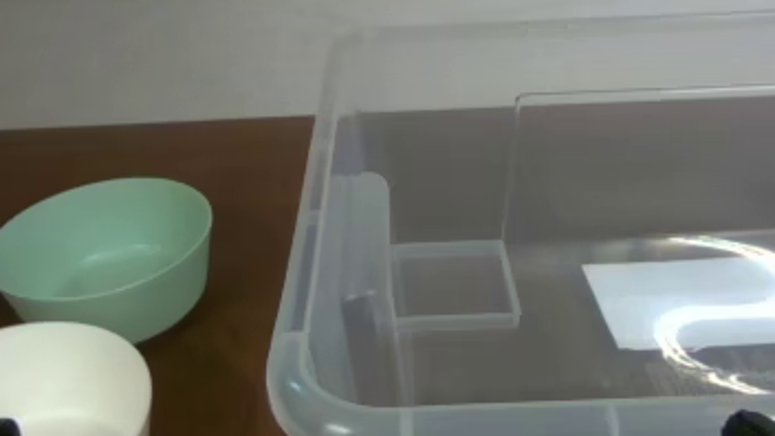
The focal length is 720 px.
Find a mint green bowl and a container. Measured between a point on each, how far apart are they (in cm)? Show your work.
Mint green bowl: pixel (97, 258), depth ≈ 43.1 cm
Container: pixel (610, 263), depth ≈ 41.1 cm
Gap in the image plane ≈ 30.3 cm
Depth gap = 43.1 − 41.1 = 2.0 cm
Total distance = √(gap in the image plane² + depth gap²) = √(30.3² + 2.0²) = 30.4 cm
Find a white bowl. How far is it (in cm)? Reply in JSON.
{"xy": [53, 375], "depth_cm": 31.5}
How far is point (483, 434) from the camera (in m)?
0.150
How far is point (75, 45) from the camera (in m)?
0.608
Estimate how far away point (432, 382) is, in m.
0.340
